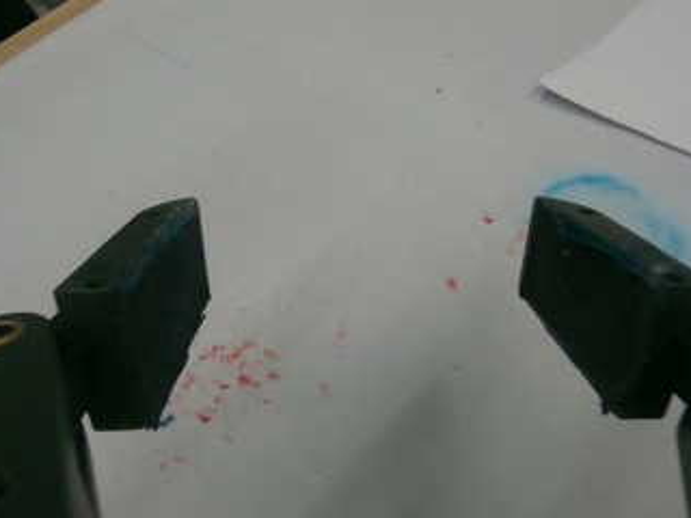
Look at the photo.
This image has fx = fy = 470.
Checking: how far is the surface at (x=426, y=391) from my camera right now?
A. 14.3 centimetres B. 4.9 centimetres C. 8.3 centimetres D. 24.5 centimetres
A

What's the depth of the surface at (x=577, y=409) in this frame?
A. 13.1 centimetres B. 8.4 centimetres
A

How much distance separates the camera from the surface at (x=307, y=296)?
A. 32.0 centimetres B. 17.1 centimetres
B

What's the length of the vector from the surface at (x=426, y=391) to the surface at (x=577, y=409)?
A. 20.4 centimetres B. 9.3 centimetres C. 4.2 centimetres
C

Of the surface at (x=594, y=100) and the surface at (x=283, y=98), which lies nearer to the camera?
A. the surface at (x=283, y=98) B. the surface at (x=594, y=100)
B

The surface at (x=283, y=98) is how far from the surface at (x=456, y=417)?
A. 8.5 centimetres B. 17.6 centimetres C. 2.0 centimetres D. 4.2 centimetres
B

